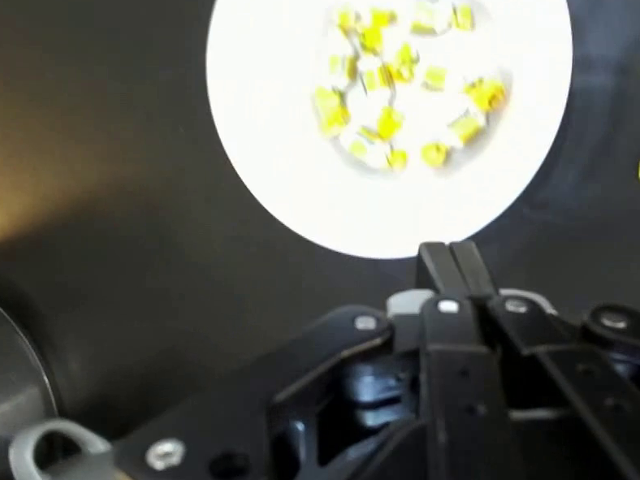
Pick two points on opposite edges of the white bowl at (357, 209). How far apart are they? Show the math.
True size ≈ 16.2 cm
Edges: (209, 97), (566, 97)
Size in the image = 566 − 209 = 357 px
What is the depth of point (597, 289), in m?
0.321
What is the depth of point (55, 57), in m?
0.403
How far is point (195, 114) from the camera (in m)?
0.378
